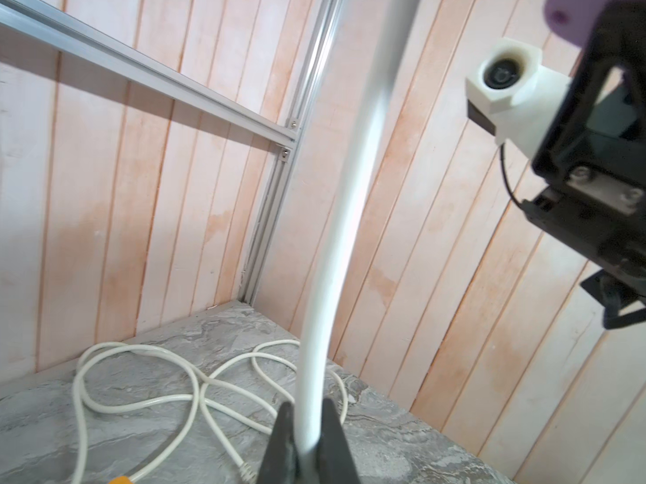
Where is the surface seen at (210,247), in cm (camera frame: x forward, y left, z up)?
(59.5, 23.0, -1.2)

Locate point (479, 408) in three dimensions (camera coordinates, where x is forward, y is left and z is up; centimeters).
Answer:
(57.3, -29.5, -29.7)

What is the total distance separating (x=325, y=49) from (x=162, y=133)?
381 mm

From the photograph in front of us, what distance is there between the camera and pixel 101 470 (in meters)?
0.291

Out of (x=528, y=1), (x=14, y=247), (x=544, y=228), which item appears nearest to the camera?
(x=544, y=228)

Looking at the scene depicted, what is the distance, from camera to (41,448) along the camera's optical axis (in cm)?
28.9

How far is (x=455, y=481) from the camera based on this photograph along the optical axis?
0.451 m

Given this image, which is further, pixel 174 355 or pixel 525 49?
pixel 174 355

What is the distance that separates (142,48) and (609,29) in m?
0.443

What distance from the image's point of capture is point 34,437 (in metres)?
0.294

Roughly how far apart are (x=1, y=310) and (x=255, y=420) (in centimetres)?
32.9

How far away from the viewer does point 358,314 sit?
0.651m

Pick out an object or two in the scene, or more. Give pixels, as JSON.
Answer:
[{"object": "cord", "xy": [336, 230]}]

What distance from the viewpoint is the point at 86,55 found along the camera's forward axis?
281mm

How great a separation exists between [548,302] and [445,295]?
16.2 cm

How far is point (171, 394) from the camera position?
400 millimetres

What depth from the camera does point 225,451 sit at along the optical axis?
0.357 metres
